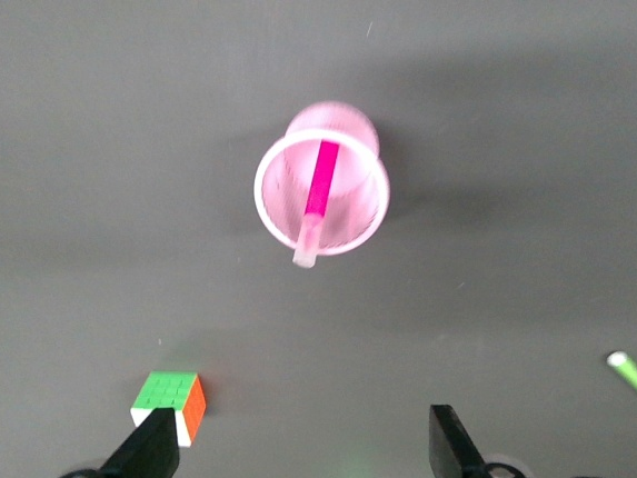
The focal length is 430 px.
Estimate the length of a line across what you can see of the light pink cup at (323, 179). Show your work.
Real size ≈ 8.8 cm
Opposite edges: (255, 196), (381, 165)
Size in pixels = sqrt((381 - 255)^2 + (196 - 165)^2) = 130 px
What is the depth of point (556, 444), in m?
0.551
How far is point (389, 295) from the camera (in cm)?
44.5
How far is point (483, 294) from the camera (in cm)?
43.7
